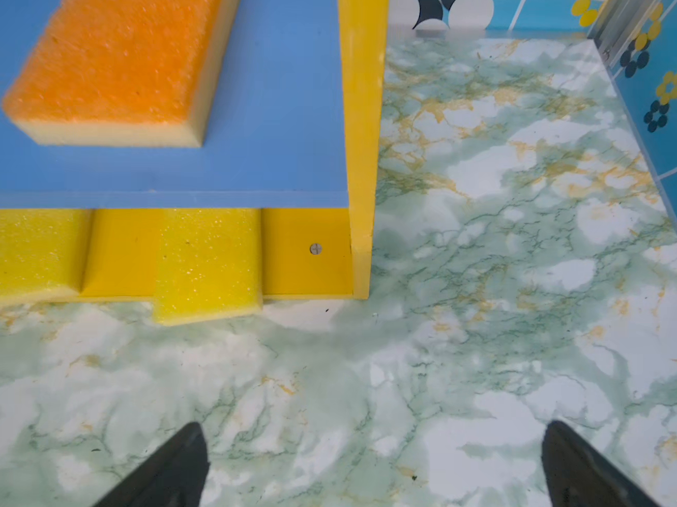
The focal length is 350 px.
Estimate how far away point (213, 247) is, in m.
0.257
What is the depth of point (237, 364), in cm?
25.6
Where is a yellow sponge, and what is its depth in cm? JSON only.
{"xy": [209, 266], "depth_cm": 25.1}
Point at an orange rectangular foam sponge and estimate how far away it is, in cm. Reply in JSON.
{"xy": [116, 81], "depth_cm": 14.5}
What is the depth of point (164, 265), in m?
0.251
